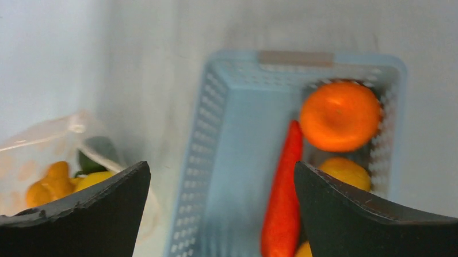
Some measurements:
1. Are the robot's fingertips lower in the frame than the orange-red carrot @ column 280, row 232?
no
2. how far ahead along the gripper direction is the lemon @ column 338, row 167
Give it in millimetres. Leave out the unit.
63
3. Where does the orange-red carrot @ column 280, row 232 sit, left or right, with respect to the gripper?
right
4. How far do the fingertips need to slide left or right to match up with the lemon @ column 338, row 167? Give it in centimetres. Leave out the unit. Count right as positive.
12.5
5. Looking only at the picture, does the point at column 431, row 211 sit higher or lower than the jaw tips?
lower
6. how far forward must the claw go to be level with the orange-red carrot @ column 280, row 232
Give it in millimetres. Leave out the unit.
12
